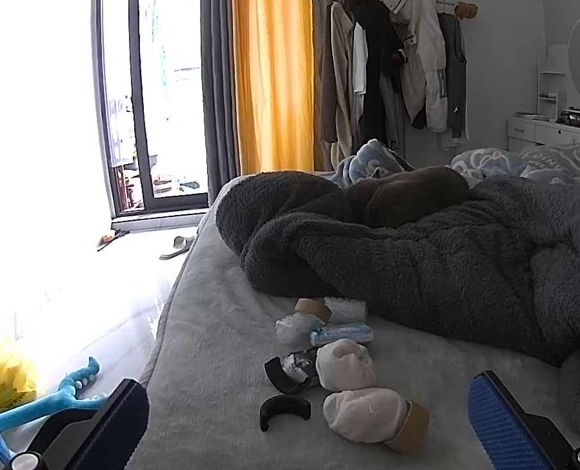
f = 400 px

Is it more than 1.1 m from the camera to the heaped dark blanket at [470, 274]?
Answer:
No
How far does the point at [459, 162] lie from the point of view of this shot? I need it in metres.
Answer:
Approximately 1.15 m
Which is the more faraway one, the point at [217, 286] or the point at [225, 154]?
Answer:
The point at [225, 154]
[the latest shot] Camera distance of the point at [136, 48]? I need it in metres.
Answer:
Approximately 2.23 m
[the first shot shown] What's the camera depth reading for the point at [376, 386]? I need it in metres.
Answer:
Approximately 0.40 m
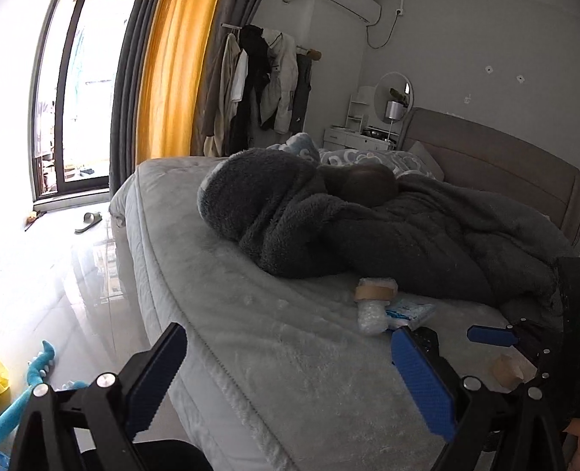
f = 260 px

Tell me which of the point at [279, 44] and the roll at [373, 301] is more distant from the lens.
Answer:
The point at [279, 44]
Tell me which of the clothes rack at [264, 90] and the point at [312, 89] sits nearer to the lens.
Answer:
The clothes rack at [264, 90]
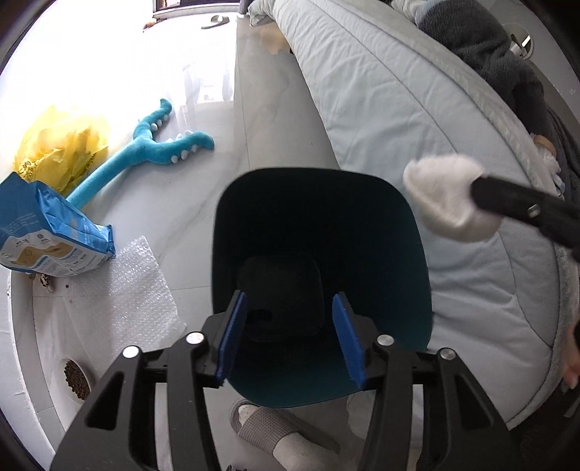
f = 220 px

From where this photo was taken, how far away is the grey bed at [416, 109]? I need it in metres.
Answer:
Approximately 0.19 m
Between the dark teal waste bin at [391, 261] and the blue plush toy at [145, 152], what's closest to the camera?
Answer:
The dark teal waste bin
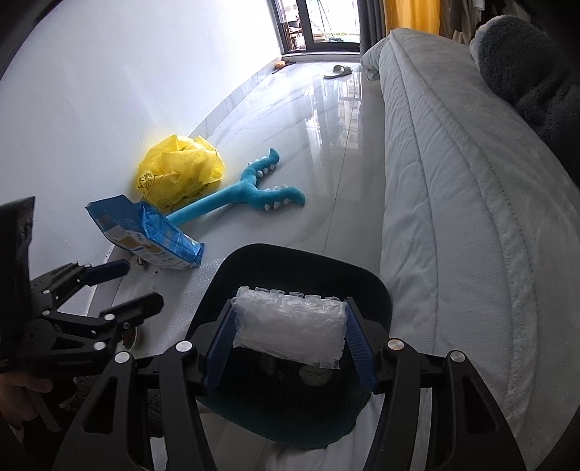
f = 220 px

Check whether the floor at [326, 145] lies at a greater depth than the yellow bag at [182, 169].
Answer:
Yes
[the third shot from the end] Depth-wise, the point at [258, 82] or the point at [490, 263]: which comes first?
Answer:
The point at [490, 263]
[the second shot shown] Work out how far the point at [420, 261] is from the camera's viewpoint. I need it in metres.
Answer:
Approximately 0.40 m
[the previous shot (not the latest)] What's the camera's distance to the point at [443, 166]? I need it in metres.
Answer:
Approximately 0.10 m
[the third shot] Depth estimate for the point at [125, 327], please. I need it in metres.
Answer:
Approximately 0.35 m
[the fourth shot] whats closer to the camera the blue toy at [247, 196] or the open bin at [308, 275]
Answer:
The open bin
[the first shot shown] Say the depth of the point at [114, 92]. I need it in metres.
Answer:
Approximately 2.34 m
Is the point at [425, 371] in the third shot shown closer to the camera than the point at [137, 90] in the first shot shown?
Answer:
Yes
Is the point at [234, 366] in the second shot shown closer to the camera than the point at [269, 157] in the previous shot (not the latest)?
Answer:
Yes
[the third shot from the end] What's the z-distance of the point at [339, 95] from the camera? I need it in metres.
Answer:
Approximately 2.41 m
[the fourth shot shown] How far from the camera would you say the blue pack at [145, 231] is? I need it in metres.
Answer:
Approximately 0.42 m
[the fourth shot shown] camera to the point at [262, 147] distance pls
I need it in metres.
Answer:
Approximately 0.85 m
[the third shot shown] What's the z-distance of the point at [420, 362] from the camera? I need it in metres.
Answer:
Approximately 0.06 m
